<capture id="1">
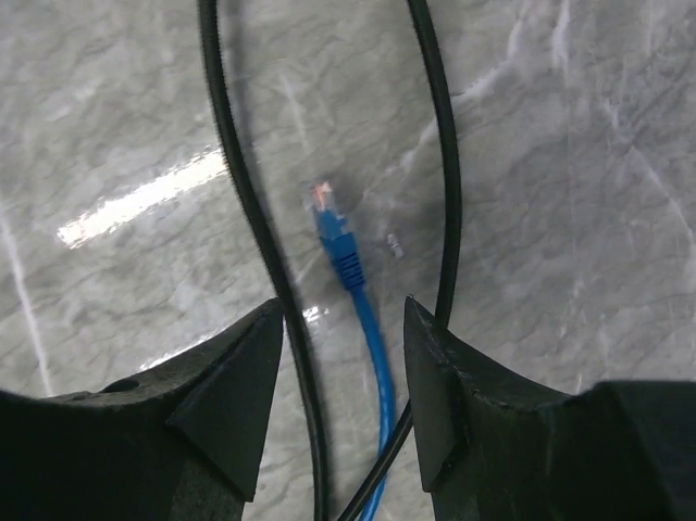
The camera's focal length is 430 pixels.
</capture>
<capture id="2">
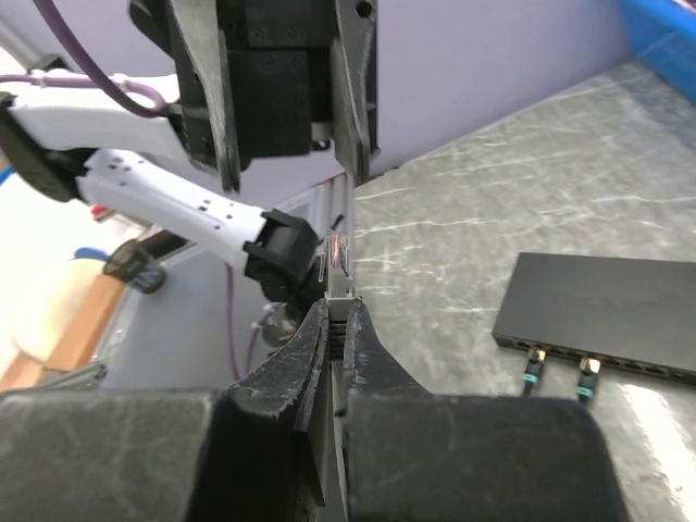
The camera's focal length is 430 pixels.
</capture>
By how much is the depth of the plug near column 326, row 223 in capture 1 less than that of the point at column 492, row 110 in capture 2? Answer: 52.3 cm.
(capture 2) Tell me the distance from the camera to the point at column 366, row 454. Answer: 3.1 cm.
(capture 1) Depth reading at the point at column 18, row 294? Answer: 17.8 cm.
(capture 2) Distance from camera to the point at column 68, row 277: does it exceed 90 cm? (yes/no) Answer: Yes.
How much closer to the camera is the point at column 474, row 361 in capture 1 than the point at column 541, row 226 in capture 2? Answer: 39.5 cm.
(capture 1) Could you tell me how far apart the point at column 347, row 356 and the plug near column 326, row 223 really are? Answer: 5.9 cm.
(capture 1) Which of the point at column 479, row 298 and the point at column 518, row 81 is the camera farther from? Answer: The point at column 479, row 298.
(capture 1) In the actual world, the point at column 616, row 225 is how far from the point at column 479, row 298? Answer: 5.9 cm.
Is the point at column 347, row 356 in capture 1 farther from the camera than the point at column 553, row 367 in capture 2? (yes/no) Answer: No.
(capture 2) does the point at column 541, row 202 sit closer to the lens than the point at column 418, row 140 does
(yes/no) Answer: Yes.
